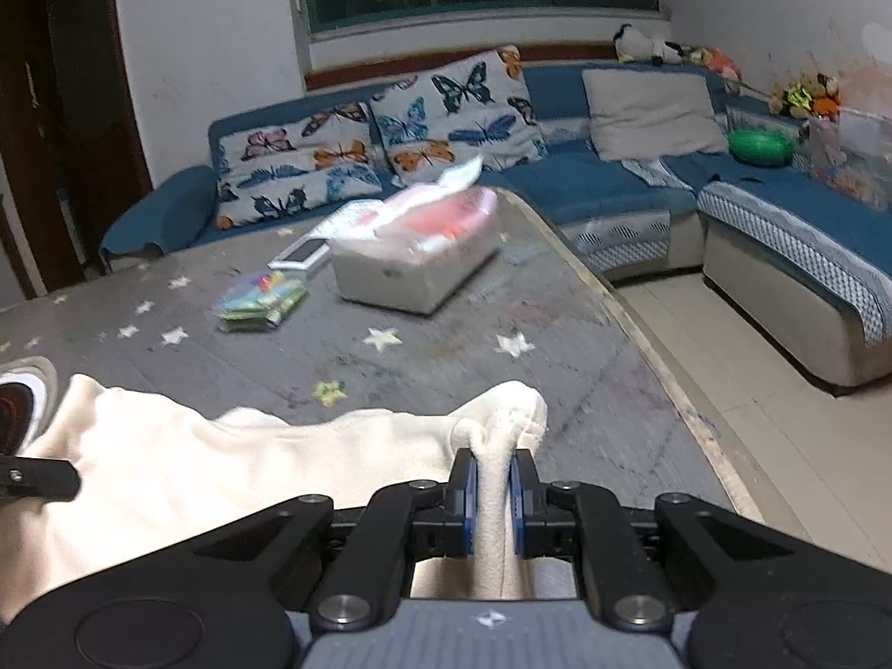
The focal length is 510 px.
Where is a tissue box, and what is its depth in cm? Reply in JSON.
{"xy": [421, 257], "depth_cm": 33.3}
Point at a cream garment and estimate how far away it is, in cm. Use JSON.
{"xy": [165, 474], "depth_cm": 19.4}
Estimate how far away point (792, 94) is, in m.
1.65
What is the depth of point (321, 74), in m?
1.91
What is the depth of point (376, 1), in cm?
222.0
